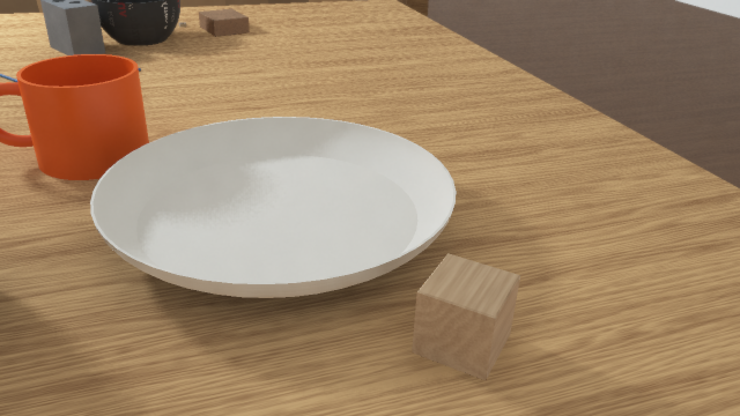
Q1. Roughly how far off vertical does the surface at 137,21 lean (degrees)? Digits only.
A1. 12

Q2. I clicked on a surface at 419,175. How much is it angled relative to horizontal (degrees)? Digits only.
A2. 42

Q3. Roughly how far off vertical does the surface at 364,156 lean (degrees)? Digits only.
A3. 55

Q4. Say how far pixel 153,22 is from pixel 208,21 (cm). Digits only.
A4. 10.3

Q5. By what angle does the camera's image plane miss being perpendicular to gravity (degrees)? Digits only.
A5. 61

